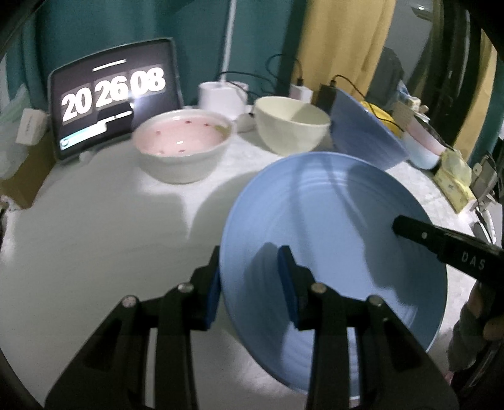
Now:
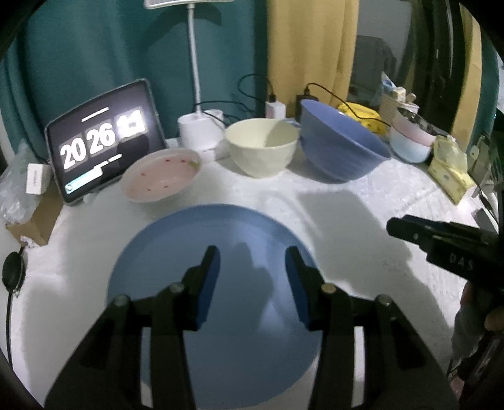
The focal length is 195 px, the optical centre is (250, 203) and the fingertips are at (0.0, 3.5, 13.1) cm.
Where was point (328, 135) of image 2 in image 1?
[362, 121]
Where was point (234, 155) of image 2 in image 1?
[262, 127]
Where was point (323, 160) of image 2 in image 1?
[351, 148]
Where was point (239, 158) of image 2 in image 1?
[269, 130]
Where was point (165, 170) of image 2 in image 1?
[184, 131]
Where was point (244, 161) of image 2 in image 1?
[275, 134]
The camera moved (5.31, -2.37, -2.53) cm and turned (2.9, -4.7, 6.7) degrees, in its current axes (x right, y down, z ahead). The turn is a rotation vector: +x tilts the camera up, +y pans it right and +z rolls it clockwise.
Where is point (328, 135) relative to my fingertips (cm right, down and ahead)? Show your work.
In image 1: (362, 121)
Lens distortion: too large to triangulate
Depth ≈ 22.0 cm
Right of the camera ≈ 9.7 cm
Down from the camera ≈ -8.6 cm
From the fingertips = (right, down, depth) - fingertips = (9.7, -8.6, 22.0) - (0.0, 3.5, 13.1) = (9.7, -12.1, 8.9) cm
Between the fingers? no
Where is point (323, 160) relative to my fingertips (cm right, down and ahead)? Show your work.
In image 1: (351, 148)
Lens distortion: too large to triangulate
Depth ≈ 25.4 cm
Right of the camera ≈ 10.2 cm
Down from the camera ≈ -6.0 cm
From the fingertips = (right, down, depth) - fingertips = (10.2, -6.0, 25.4) - (0.0, 3.5, 13.1) = (10.2, -9.5, 12.3) cm
Between the fingers? no
